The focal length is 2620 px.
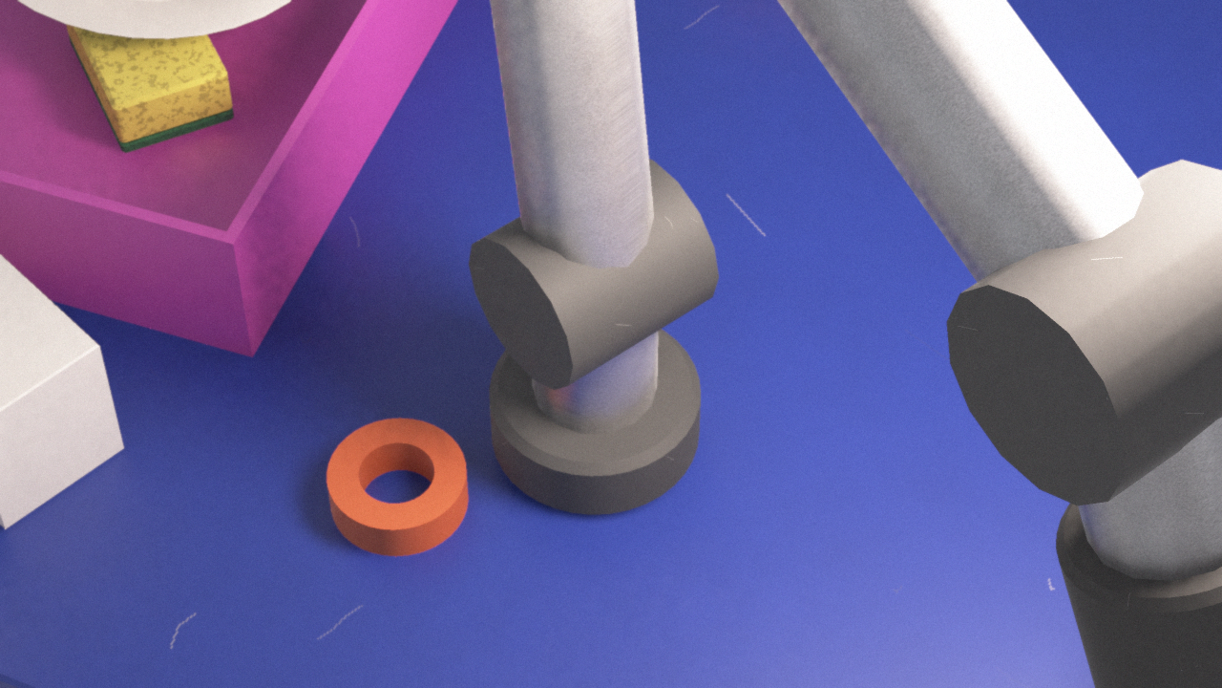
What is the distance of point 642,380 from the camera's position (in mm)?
1081

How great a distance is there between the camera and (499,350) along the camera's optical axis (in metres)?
1.17

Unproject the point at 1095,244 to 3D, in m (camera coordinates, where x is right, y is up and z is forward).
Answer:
(0.130, 0.027, 0.703)

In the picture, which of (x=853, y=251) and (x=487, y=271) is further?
(x=853, y=251)

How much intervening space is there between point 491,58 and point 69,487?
0.31 meters

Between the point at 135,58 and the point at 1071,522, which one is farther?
the point at 135,58

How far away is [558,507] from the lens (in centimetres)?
110.6

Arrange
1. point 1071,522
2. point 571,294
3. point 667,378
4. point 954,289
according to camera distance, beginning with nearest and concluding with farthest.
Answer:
point 1071,522, point 571,294, point 667,378, point 954,289

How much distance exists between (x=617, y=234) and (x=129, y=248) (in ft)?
0.81

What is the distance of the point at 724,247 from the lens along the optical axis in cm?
120.7

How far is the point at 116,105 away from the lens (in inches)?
48.02

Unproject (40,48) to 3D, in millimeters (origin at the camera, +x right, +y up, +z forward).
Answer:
(-281, 145, 1289)

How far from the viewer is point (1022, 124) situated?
2.348 feet

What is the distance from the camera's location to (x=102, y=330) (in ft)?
3.86

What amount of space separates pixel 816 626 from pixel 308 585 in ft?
0.69

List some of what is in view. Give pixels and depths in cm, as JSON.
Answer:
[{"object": "sponge", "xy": [154, 84], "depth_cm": 122.8}]

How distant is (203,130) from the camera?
1.25 metres

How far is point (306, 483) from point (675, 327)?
181 millimetres
